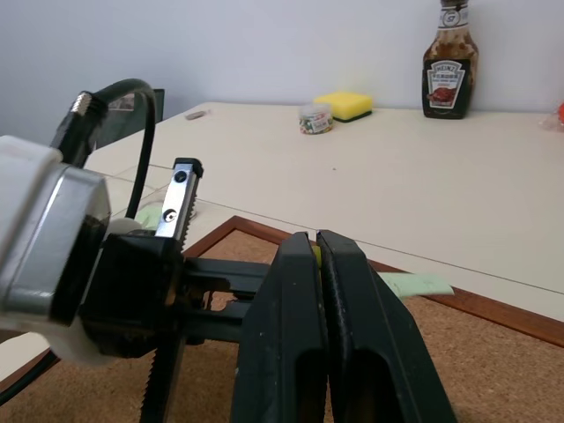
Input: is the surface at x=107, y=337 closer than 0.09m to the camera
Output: no
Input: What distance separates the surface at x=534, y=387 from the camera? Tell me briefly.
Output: From the viewpoint of this photo, the surface at x=534, y=387 is 0.185m away.
